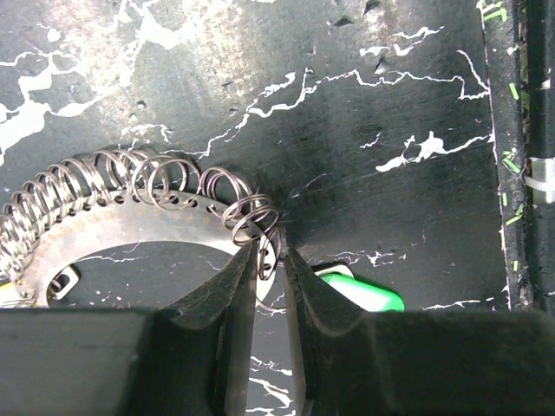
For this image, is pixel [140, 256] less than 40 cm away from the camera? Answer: yes
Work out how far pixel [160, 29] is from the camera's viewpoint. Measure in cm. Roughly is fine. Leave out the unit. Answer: 12
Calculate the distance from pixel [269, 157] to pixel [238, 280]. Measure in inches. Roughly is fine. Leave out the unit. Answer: 2
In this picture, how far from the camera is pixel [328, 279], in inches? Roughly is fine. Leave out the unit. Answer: 6
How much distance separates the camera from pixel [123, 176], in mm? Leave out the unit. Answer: 145
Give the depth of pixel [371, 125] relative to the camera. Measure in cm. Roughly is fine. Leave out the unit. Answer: 13
